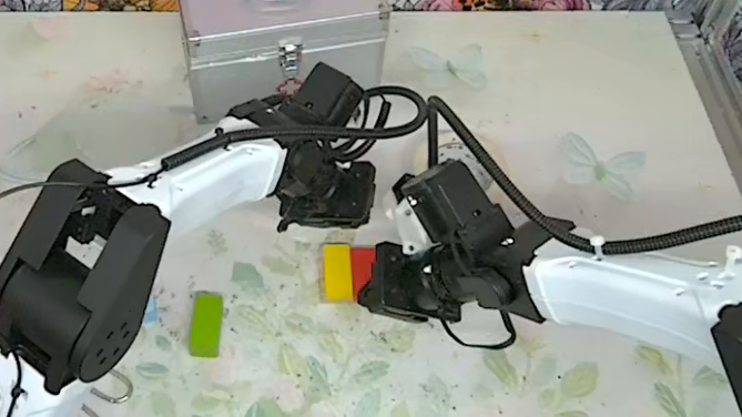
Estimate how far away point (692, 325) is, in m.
0.531
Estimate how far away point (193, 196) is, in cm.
62.0
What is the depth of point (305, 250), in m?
0.996
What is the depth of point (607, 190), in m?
1.059
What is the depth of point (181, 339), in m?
0.917
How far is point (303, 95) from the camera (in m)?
0.813
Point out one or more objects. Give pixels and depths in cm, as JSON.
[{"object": "green wood block", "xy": [209, 314], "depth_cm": 93.9}]
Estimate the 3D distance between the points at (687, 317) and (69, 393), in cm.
41.0
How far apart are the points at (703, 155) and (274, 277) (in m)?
0.586
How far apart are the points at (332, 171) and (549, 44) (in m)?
0.525
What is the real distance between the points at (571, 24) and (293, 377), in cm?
69.0
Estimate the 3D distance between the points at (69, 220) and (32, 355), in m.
0.101
